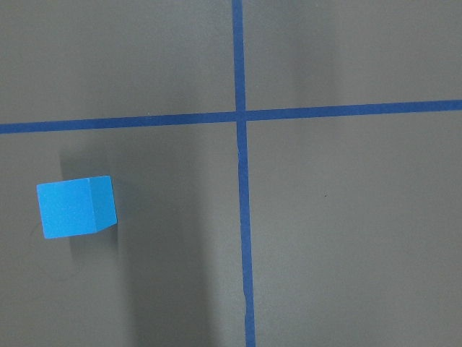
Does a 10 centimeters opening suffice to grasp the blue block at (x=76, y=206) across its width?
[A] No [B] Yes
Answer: [B]
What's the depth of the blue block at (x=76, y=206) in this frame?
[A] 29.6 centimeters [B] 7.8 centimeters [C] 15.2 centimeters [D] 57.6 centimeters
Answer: [A]
